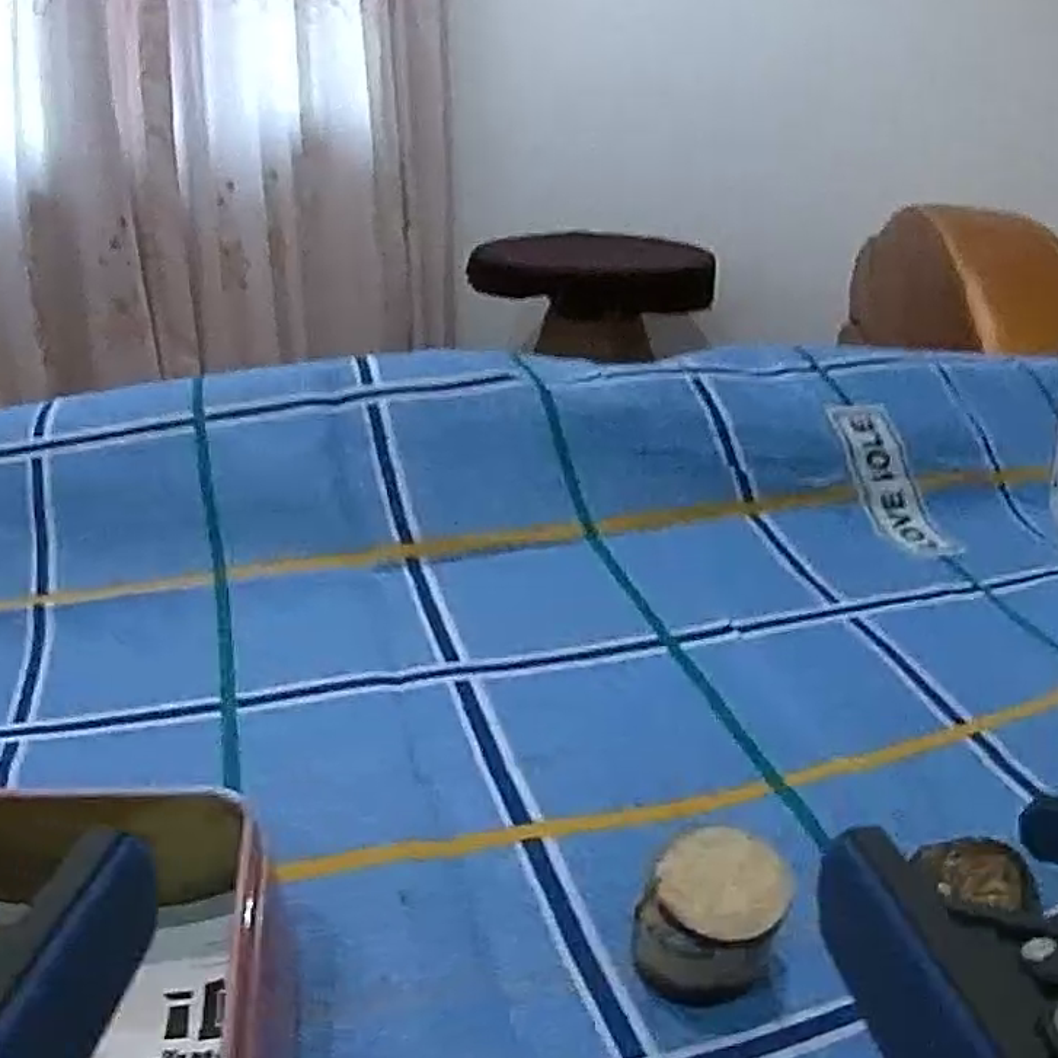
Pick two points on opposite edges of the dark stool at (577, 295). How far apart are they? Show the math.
True size ~ 55.7 cm
Endpoints: (475, 289), (710, 304)
Size in the image = sqrt((710 - 475)**2 + (304 - 289)**2) = 235 px
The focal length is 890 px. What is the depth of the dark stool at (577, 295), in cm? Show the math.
Depth = focal length * true size / size in the image = 890 * 55.7 / 235 = 210.9 cm
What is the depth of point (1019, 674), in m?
0.286
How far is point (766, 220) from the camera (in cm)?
221.5
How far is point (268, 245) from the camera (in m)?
1.664
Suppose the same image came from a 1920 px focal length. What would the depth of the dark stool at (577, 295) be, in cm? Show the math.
Depth = focal length * true size / size in the image = 1920 * 55.7 / 235 = 455.1 cm
